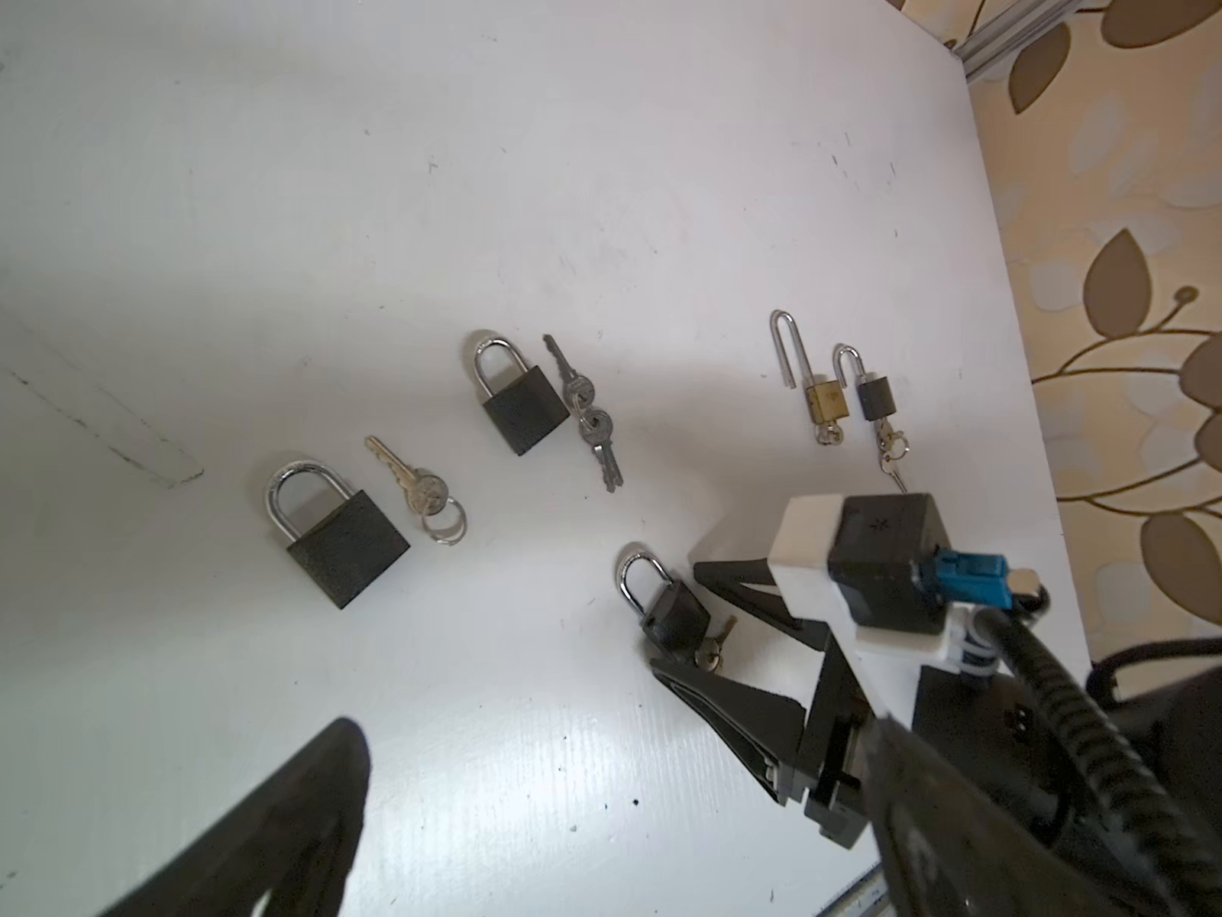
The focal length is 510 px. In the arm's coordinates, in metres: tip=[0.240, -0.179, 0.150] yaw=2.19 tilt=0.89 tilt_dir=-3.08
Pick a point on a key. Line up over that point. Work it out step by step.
Key: at (597, 425)
Where the gripper would land: (425, 672)
Gap right in the picture ≈ 0.074 m
Gap up in the picture ≈ 0.107 m
Picture right, in the arm's axes = (cos(yaw), sin(yaw)) = (cos(2.19), sin(2.19)) = (-0.580, 0.814)
Picture up, in the arm's axes = (-sin(yaw), cos(yaw)) = (-0.814, -0.580)
Move = gap right * picture right + gap up * picture up = 0.074 * (-0.580, 0.814) + 0.107 * (-0.814, -0.580) = (-0.130, -0.002) m
New position = tip + move = (0.240, -0.179) + (-0.130, -0.002) = (0.110, -0.181) m
Distance to move = sqrt((-0.130)^2 + (-0.002)^2) = 0.130 m
Lined up to begin with (within 0.02 m)? 0.130 >= 0.02, so no
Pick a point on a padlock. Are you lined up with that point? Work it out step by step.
Padlock: at (347, 549)
Where the gripper would land: (425, 672)
Gap right in the picture ≈ -0.034 m
Gap up in the picture ≈ 0.044 m
Picture right, in the arm's axes = (cos(yaw), sin(yaw)) = (cos(2.19), sin(2.19)) = (-0.580, 0.814)
Picture up, in the arm's axes = (-sin(yaw), cos(yaw)) = (-0.814, -0.580)
Move = gap right * picture right + gap up * picture up = -0.034 * (-0.580, 0.814) + 0.044 * (-0.814, -0.580) = (-0.016, -0.053) m
New position = tip + move = (0.240, -0.179) + (-0.016, -0.053) = (0.224, -0.232) m
Distance to move = sqrt((-0.016)^2 + (-0.053)^2) = 0.055 m
Lined up (within 0.02 m)? 0.055 >= 0.02, so no
